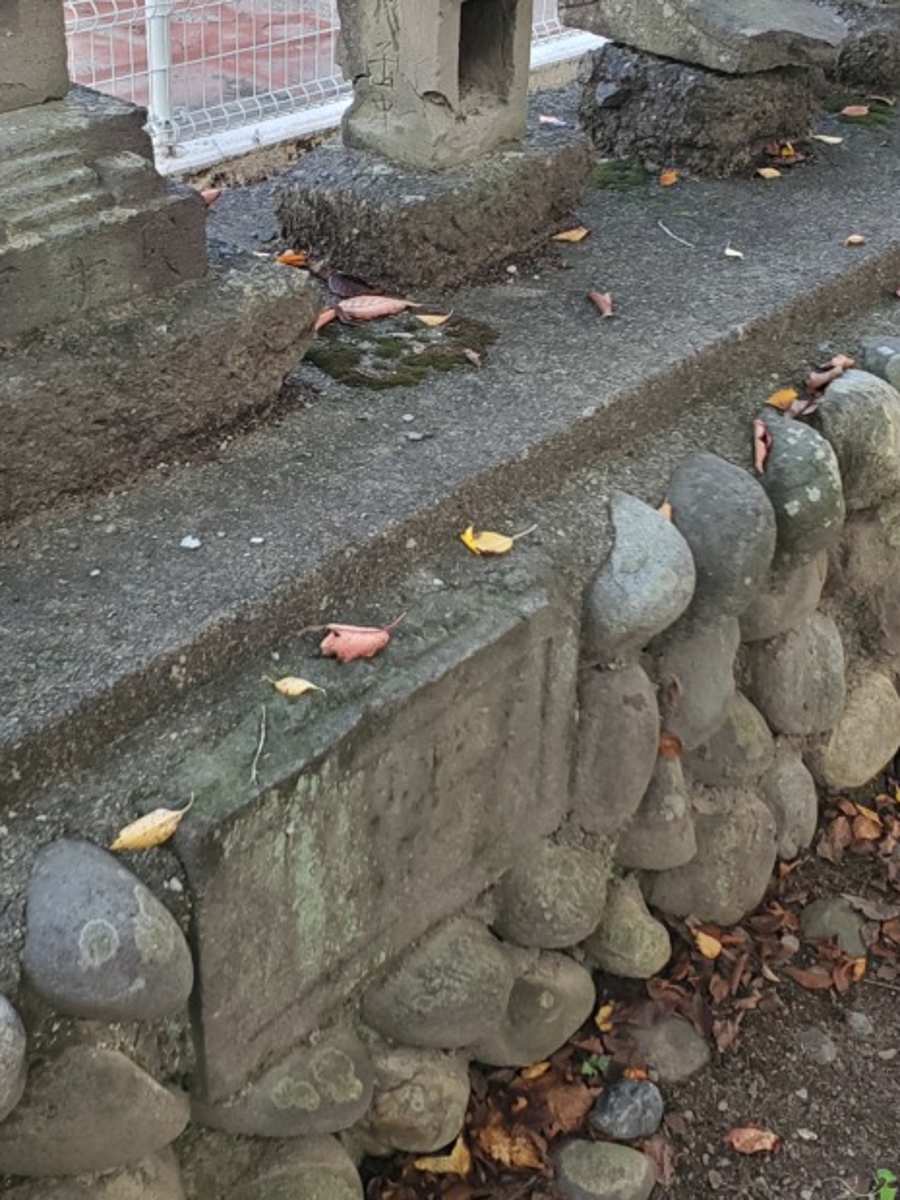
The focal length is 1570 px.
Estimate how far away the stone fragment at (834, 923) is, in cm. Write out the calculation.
Opposite edges: (799, 928), (867, 928)
True size ≈ 11.6 cm
Apparent size = 867 − 799 = 68 px
Depth = focal length × true size ÷ apparent size = 1570 × 11.6 ÷ 68 = 267.8 cm
